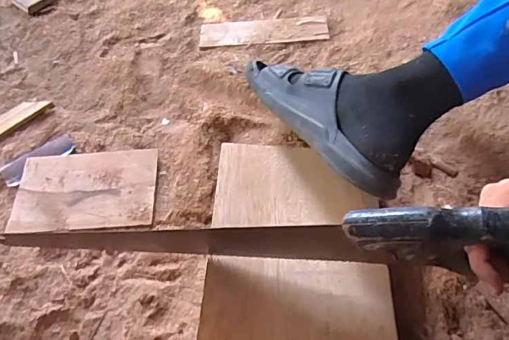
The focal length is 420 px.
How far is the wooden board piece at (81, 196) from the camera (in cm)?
56.4
